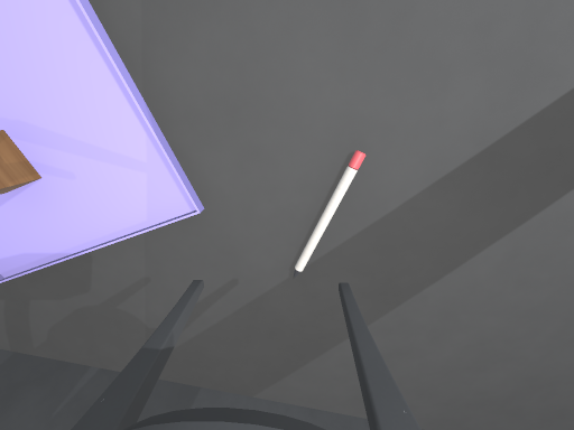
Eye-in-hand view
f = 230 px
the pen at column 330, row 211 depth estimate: 210 mm
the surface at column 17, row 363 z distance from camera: 474 mm
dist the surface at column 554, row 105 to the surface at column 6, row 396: 877 mm
